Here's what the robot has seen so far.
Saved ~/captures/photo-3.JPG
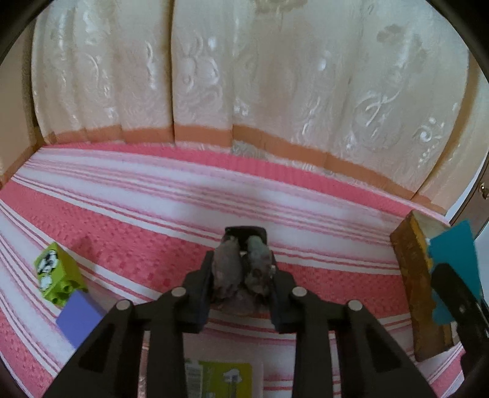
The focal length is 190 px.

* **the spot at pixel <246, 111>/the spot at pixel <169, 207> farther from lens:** The spot at pixel <246, 111>
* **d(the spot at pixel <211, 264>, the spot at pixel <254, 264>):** 3cm
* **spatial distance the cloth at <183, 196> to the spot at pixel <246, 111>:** 16cm
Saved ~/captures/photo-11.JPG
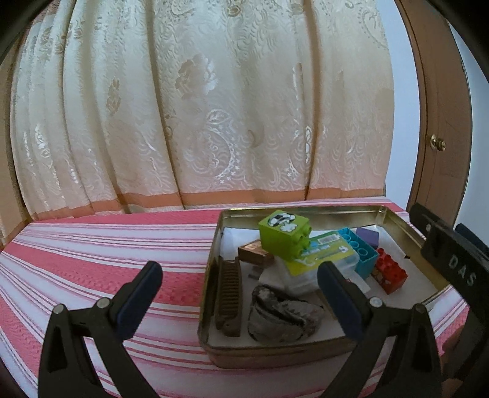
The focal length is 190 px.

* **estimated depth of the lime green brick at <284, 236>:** 16cm
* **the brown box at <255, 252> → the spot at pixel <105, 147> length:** 40cm
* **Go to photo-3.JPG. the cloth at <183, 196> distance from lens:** 20cm
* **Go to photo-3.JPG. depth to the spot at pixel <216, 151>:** 27cm
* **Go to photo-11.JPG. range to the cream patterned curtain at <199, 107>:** 30cm
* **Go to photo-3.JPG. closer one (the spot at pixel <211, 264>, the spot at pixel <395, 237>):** The spot at pixel <211, 264>
